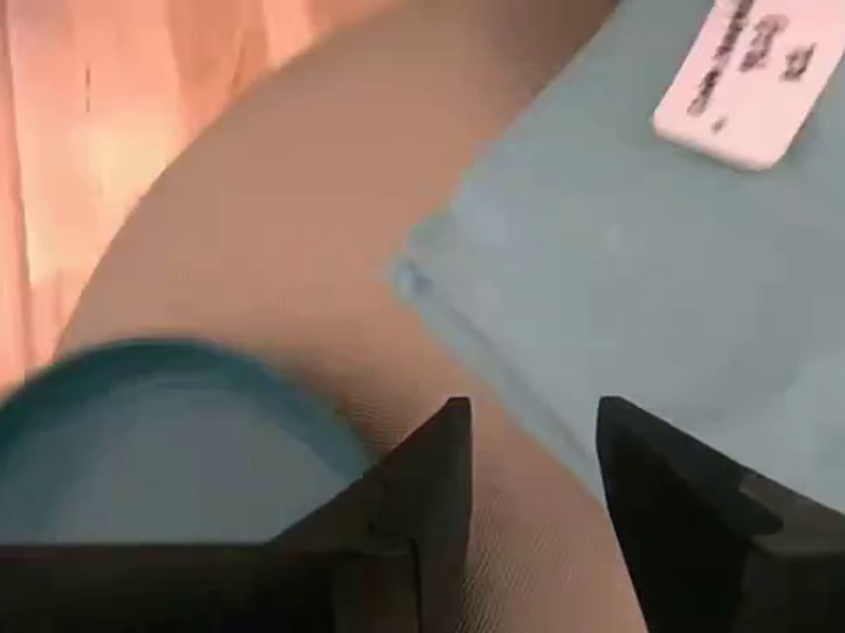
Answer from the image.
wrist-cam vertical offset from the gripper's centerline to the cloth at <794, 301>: Up 0.4 in.
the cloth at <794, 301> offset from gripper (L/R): Right 2.7 in.
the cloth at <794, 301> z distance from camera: 5.7 in.
